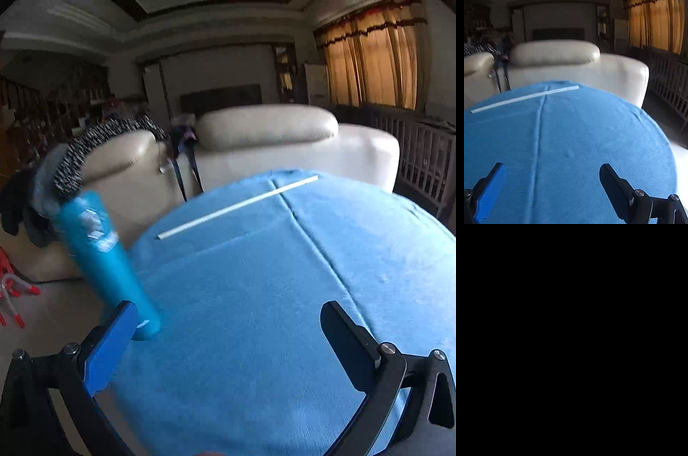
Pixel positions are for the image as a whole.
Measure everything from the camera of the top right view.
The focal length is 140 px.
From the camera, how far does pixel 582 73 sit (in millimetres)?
779

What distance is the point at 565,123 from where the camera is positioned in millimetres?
458

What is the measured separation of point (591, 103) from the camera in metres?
0.601

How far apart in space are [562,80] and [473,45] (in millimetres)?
720

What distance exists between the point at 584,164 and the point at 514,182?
6.72 inches

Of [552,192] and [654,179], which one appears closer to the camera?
[552,192]

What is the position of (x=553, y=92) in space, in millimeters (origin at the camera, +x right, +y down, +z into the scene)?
(-108, -97, 679)

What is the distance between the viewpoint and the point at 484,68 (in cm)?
72.8

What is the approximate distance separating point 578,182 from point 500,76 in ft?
2.513

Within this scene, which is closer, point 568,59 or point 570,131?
point 570,131

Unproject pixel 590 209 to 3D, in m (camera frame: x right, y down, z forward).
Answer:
(0.036, 0.185, 0.218)

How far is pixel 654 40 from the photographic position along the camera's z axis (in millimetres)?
2605

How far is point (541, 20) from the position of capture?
12.034 feet

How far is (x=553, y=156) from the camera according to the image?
333mm

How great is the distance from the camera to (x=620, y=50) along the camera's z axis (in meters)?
4.020

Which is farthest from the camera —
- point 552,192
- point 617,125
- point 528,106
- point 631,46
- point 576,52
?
point 631,46

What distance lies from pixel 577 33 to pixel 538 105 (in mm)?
4276
